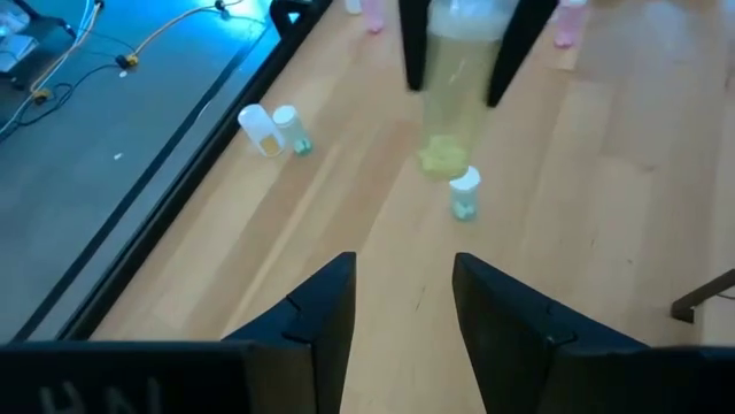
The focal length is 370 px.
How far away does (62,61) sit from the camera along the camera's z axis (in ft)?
8.306

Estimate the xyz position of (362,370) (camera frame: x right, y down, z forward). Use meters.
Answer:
(-0.007, 0.139, 0.322)

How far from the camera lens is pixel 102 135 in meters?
2.062

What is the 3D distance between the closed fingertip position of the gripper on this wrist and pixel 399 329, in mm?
240

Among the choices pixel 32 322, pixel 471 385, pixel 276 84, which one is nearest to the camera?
pixel 471 385

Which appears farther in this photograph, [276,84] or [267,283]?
[276,84]

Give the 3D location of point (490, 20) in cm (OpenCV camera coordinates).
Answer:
(3.5, -5.6, 10.8)

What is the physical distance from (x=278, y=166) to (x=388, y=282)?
0.209 meters

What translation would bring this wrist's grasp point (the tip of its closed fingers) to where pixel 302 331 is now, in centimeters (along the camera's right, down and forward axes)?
(-2.2, 0.1, -4.7)

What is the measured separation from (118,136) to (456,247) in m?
2.265

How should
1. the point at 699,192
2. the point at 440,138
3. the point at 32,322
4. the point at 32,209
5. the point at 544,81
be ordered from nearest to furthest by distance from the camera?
the point at 440,138 → the point at 699,192 → the point at 544,81 → the point at 32,322 → the point at 32,209

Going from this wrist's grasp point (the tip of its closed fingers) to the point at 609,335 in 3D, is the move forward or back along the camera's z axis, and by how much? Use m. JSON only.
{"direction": "back", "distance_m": 0.047}

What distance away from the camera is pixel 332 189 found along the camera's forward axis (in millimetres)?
424

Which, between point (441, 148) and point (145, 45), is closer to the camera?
point (441, 148)

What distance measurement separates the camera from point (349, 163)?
43.7 cm

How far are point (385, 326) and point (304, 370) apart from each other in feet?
0.965

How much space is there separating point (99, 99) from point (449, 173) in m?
2.758

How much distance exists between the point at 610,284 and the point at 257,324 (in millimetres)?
334

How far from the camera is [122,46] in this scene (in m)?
2.477

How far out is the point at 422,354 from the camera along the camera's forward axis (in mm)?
318

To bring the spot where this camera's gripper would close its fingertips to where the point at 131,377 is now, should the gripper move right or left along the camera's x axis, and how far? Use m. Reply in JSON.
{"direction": "left", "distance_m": 0.033}

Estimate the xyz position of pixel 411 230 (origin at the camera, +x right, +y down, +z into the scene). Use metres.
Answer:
(0.041, 0.020, 0.377)

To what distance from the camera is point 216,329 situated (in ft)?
1.221

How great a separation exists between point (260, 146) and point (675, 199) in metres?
0.434

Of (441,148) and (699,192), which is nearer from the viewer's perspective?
(441,148)

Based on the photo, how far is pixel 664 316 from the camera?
0.953 feet

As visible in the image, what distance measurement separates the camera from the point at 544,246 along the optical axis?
0.339 metres
